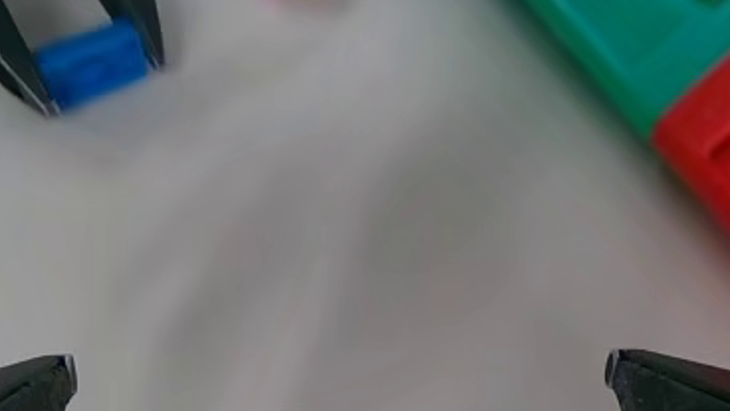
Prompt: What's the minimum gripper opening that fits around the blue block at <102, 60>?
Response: 2 cm

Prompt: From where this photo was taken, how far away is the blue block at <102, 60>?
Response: 22 cm

